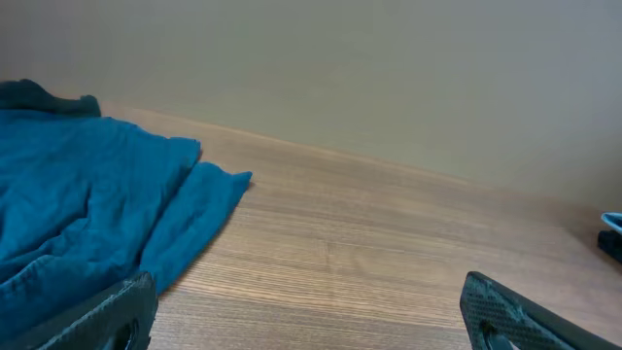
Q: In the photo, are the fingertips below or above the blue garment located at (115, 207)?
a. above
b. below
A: b.
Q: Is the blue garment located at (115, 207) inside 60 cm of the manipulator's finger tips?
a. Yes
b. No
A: a.
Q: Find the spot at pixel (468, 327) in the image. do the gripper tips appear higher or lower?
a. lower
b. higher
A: b.
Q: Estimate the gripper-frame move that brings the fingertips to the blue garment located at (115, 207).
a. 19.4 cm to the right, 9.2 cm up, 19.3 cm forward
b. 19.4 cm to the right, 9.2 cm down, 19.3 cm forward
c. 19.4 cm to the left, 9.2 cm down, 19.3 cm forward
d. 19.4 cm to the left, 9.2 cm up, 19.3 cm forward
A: c.
